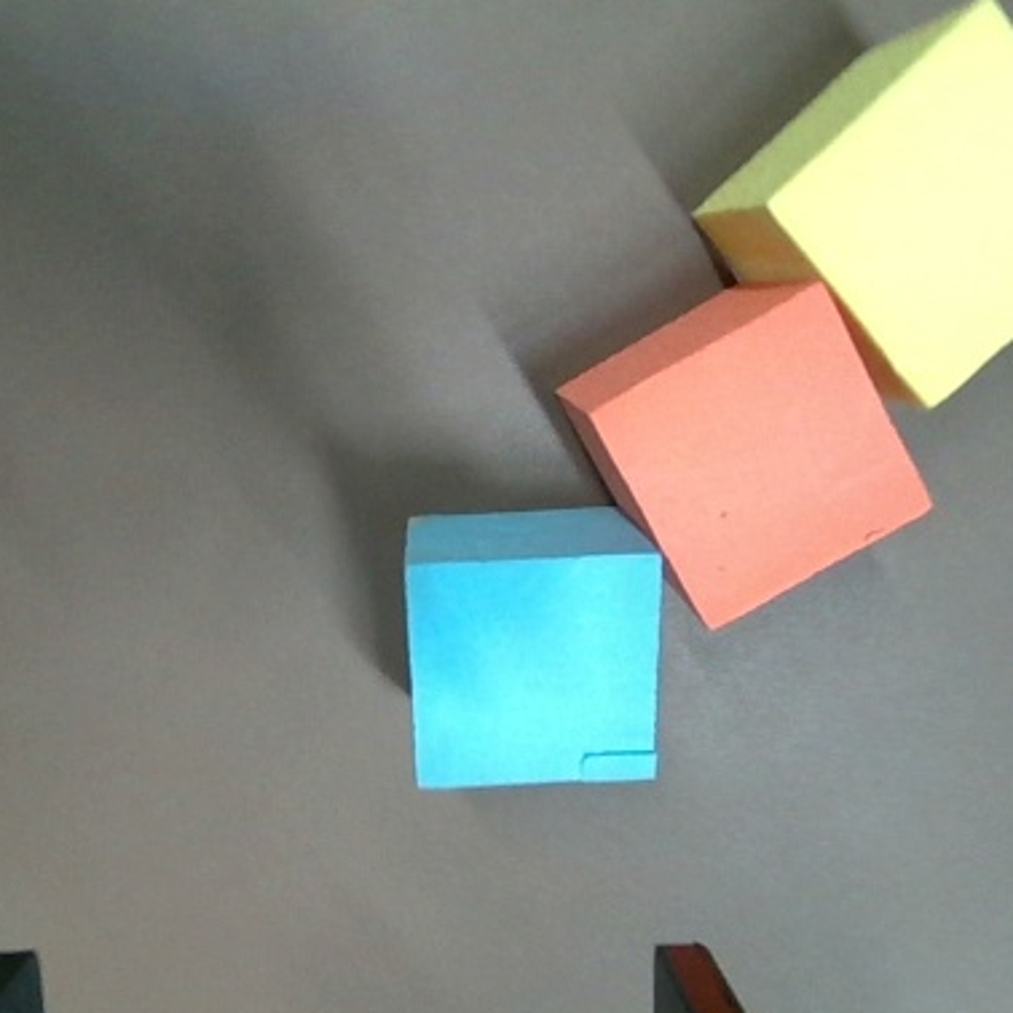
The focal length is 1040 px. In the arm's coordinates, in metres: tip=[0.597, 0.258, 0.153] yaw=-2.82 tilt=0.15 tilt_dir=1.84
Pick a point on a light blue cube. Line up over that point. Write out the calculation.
Light blue cube: at (531, 652)
Where the gripper would land: (380, 649)
Offset right in the image ≈ 0.039 m
Offset up in the image ≈ 0.018 m
Image right, in the arm's axes = (cos(yaw), sin(yaw)) = (cos(-2.82), sin(-2.82)) = (-0.949, -0.316)
Image up, in the arm's axes = (-sin(yaw), cos(yaw)) = (0.316, -0.949)
Move = offset right × image right + offset up × image up = 0.039 × (-0.949, -0.316) + 0.018 × (0.316, -0.949) = (-0.031, -0.029) m
New position = tip + move = (0.597, 0.258) + (-0.031, -0.029) = (0.566, 0.229) m
Distance to move = √((-0.031)² + (-0.029)²) = 0.042 m
Lined up before the move (within 0.02 m)? 0.042 ≥ 0.02, so no
